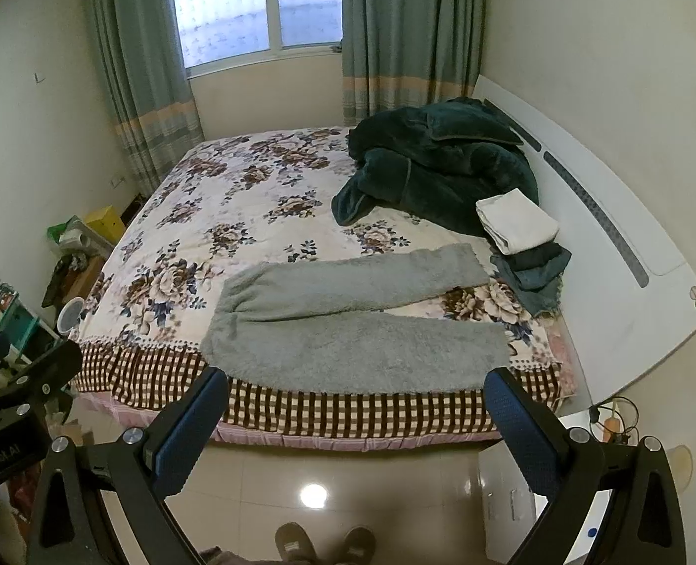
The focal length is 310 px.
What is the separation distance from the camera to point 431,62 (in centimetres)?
151.5

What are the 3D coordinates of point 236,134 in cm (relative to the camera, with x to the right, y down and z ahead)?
(-87.2, -113.9, 202.6)

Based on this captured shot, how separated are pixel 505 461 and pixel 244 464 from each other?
949 mm

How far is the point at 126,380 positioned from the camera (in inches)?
27.95

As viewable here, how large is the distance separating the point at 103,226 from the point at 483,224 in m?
2.305

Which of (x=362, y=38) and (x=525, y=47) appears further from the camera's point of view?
(x=362, y=38)

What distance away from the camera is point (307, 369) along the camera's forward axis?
75.2 cm

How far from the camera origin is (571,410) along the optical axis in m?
0.677

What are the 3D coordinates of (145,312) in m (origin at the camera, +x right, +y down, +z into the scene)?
(-0.711, 0.107, 0.887)

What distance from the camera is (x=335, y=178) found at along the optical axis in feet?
4.488

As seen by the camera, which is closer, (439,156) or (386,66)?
(439,156)

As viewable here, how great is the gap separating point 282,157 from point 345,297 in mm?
1043

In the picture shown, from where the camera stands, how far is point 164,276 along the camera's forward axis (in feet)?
3.267

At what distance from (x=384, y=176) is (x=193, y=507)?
1.513 meters

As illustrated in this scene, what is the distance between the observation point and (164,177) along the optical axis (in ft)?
6.980

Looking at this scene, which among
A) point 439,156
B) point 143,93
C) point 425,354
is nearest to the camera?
point 425,354

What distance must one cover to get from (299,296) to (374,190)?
51.3cm

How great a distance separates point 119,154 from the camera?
1899mm

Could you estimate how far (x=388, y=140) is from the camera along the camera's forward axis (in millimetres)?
1083

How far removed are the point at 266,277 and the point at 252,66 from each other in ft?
5.508

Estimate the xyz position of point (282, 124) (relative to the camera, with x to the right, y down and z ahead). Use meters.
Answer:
(-0.491, -1.170, 1.987)

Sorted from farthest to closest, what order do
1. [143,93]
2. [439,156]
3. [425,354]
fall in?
[143,93] → [439,156] → [425,354]

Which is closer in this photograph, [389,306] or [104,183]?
[389,306]
